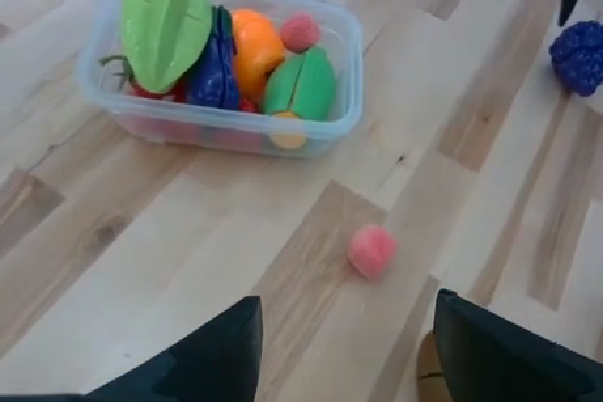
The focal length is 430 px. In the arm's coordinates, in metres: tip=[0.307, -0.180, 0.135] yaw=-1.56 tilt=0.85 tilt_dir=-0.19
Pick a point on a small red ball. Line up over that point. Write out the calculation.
Small red ball: at (300, 32)
Where the gripper would land: (269, 389)
Gap right in the picture ≈ 0.006 m
Gap up in the picture ≈ 0.239 m
Picture right, in the arm's axes = (cos(yaw), sin(yaw)) = (cos(-1.56), sin(-1.56)) = (0.011, -1.000)
Picture up, in the arm's axes = (-sin(yaw), cos(yaw)) = (1.000, 0.011)
Move = gap right × picture right + gap up × picture up = 0.006 × (0.011, -1.000) + 0.239 × (1.000, 0.011) = (0.239, -0.003) m
New position = tip + move = (0.307, -0.180) + (0.239, -0.003) = (0.546, -0.183) m
Length of the move = √(0.239² + (-0.003)²) = 0.239 m
Lined up before the move (within 0.02 m)? 0.239 ≥ 0.02, so no
